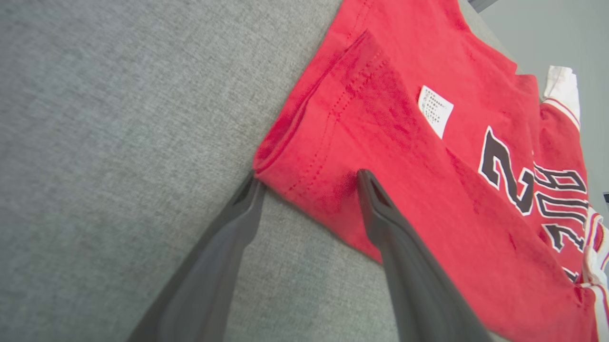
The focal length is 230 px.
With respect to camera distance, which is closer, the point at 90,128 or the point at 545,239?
the point at 90,128

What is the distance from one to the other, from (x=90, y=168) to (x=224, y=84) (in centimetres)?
5.7

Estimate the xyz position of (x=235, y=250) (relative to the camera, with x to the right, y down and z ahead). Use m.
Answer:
(-0.022, 0.028, 0.073)

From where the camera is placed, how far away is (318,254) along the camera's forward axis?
4.11 inches

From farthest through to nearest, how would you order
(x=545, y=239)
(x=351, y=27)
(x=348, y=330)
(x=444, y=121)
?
(x=545, y=239) > (x=444, y=121) > (x=351, y=27) > (x=348, y=330)

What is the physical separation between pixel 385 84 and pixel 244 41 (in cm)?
7.3

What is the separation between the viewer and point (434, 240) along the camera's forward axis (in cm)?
13.2

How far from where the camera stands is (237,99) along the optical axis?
99 mm

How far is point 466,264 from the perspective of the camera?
138 millimetres

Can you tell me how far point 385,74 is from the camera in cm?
11.9

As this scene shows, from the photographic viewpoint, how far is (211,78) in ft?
0.314

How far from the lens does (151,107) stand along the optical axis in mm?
85

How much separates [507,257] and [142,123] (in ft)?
0.750

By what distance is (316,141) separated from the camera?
0.103m

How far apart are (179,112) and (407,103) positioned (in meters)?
0.112

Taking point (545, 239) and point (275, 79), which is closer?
point (275, 79)

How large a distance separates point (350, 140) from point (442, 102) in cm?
9.1

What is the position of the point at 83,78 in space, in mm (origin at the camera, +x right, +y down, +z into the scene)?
(-77, -30, 77)

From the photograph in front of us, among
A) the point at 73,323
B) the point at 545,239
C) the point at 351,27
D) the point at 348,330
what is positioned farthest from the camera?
the point at 545,239

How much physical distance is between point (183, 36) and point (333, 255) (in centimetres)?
11.6

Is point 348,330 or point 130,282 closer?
point 130,282

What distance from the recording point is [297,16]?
0.121m

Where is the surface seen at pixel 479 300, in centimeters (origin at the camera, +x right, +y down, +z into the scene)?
(10.8, 8.6, 13.8)
